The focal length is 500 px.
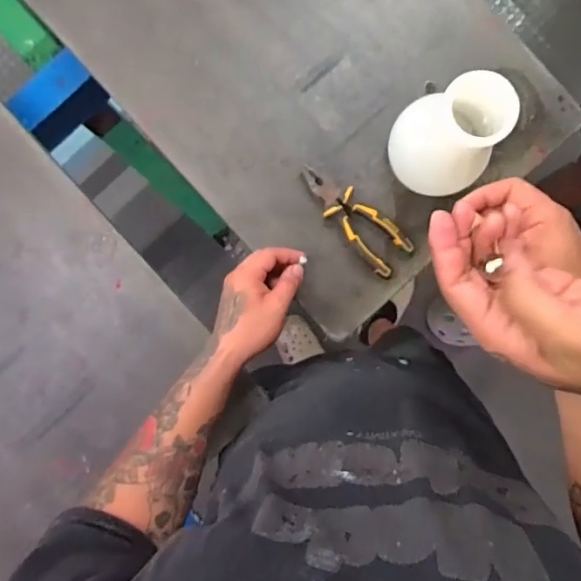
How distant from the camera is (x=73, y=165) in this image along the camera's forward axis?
1182 millimetres

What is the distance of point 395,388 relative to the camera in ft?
1.507

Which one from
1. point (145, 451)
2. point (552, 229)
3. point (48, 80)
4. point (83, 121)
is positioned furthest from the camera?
point (83, 121)

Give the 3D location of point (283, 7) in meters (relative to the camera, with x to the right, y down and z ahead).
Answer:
(-0.008, -0.335, 0.590)

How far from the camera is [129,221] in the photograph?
4.345 ft

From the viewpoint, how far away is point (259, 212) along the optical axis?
0.598m

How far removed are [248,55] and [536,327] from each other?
47.3 cm

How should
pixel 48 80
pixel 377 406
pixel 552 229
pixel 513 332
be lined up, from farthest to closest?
pixel 48 80 → pixel 377 406 → pixel 552 229 → pixel 513 332

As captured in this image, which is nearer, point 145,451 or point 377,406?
point 377,406

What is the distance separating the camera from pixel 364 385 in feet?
1.530

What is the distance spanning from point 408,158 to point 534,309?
309 mm

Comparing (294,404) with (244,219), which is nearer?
(294,404)

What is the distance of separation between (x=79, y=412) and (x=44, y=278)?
167 mm

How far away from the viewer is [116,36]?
0.584m

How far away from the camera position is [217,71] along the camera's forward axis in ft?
1.933

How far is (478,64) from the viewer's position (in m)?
0.587

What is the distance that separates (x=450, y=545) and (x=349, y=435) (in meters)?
0.123

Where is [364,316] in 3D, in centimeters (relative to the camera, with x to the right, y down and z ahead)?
(8.8, 3.1, 59.6)

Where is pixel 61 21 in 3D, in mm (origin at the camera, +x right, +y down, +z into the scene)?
(-269, -317, 587)

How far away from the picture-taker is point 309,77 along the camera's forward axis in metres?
0.592

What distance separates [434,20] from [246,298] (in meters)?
0.399

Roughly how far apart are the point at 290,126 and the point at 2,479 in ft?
1.807

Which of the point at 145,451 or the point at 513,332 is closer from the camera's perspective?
the point at 513,332
